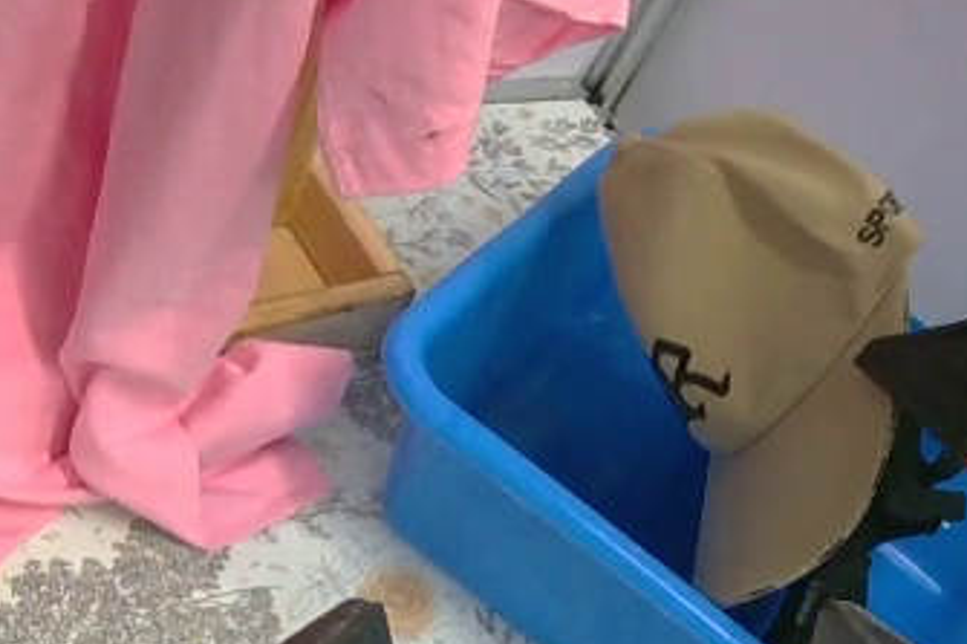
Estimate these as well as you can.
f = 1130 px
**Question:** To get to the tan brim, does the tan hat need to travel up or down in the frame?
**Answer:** Down

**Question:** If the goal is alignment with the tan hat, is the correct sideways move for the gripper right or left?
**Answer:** Right

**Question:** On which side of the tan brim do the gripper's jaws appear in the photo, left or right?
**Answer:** Left

